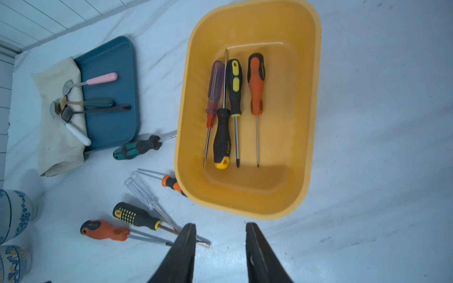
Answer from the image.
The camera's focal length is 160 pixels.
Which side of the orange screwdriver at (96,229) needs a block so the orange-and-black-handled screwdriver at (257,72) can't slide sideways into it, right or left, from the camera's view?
Right
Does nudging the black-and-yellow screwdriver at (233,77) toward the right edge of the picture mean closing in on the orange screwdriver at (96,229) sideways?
No
